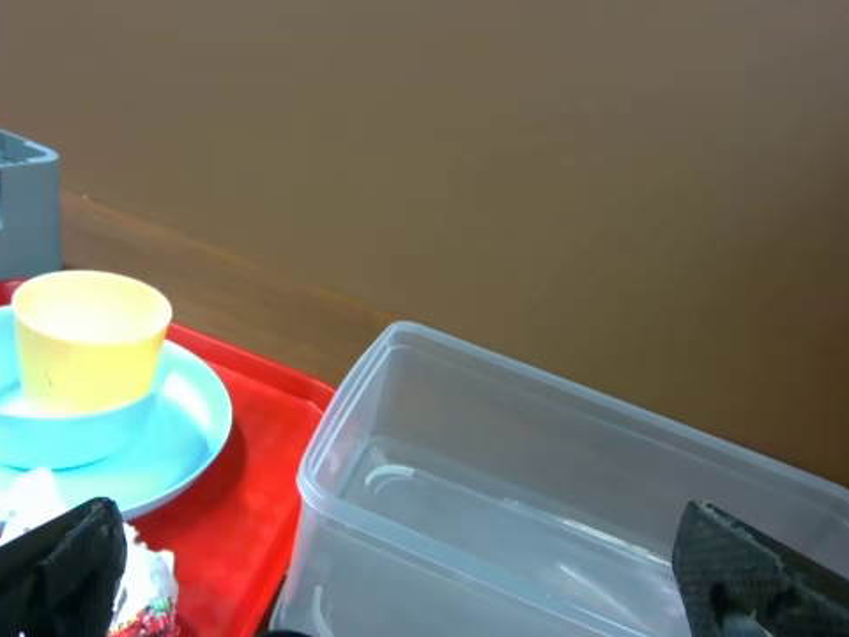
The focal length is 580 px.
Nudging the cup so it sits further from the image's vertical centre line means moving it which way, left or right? left
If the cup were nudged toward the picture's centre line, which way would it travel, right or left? right
